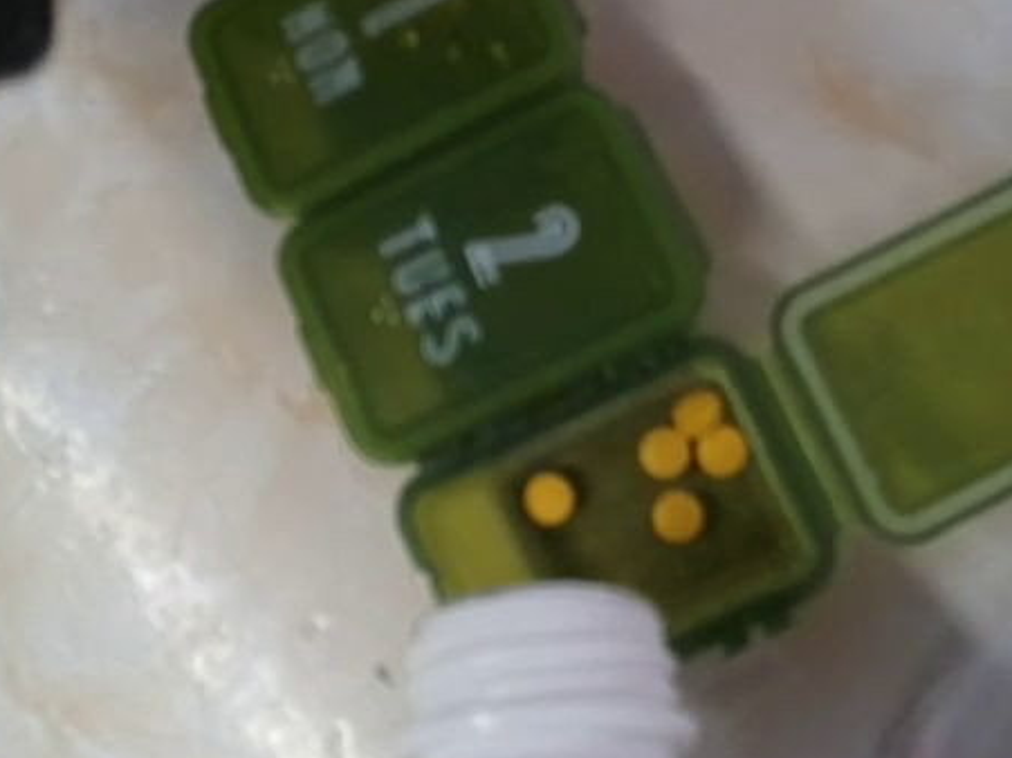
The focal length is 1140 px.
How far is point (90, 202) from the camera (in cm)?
15.2
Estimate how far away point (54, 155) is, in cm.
15.5
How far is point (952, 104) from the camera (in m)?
0.136
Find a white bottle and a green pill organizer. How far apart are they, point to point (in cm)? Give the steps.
White bottle: pixel (541, 682), depth ≈ 8.4 cm
Green pill organizer: pixel (497, 265), depth ≈ 11.6 cm
Gap across the image ≈ 3.2 cm
Depth gap = 11.6 - 8.4 = 3.2 cm
Straight-line distance = √(gap across the image² + depth gap²) = √(3.2² + 3.2²) = 4.5 cm
